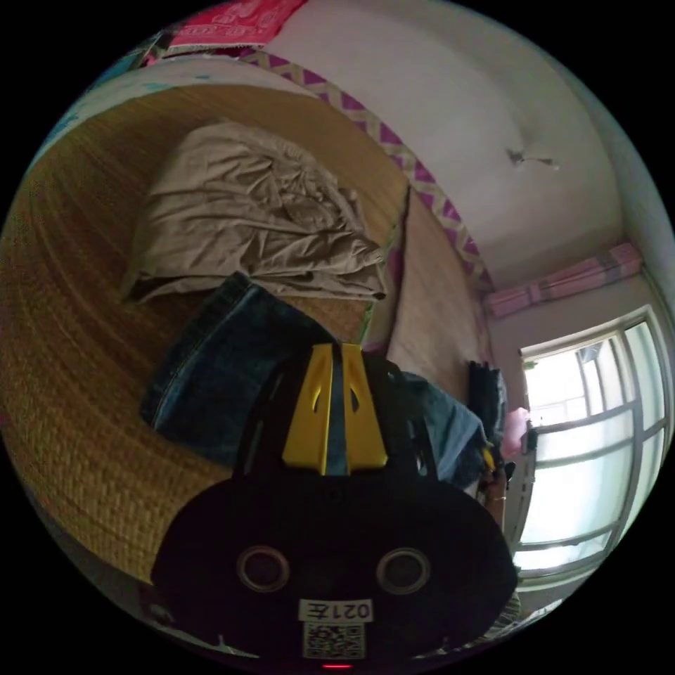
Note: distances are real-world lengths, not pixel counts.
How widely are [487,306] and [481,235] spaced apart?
0.80 metres

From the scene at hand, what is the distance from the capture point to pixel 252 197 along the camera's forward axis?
26.4 cm

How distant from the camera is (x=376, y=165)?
83.7 centimetres

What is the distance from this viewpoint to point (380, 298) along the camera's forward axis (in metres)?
0.44

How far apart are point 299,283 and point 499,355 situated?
7.112ft

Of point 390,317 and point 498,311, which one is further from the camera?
point 498,311

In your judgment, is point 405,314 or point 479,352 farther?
point 479,352

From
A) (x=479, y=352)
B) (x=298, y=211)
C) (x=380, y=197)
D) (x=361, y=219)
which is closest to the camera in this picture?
(x=298, y=211)

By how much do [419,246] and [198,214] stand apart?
92.1 cm

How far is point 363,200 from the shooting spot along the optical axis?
0.58 m

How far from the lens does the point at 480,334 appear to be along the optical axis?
139.3 cm

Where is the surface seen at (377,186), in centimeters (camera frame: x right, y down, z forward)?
(16.2, -69.4, 71.7)

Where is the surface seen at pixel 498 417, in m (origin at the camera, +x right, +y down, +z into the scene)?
(0.765, 0.361, 0.749)

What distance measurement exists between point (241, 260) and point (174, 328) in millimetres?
123

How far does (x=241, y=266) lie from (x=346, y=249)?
200 millimetres

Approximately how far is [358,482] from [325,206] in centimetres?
46.9

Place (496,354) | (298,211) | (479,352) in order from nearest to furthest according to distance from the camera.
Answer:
(298,211) → (479,352) → (496,354)

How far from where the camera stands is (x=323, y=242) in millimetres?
330

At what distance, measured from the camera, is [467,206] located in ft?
4.49

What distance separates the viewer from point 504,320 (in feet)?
5.66

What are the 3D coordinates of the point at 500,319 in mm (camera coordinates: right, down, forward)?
(1744, -256, 1760)

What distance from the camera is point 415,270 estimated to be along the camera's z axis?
71.7 cm

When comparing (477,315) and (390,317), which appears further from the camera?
(477,315)
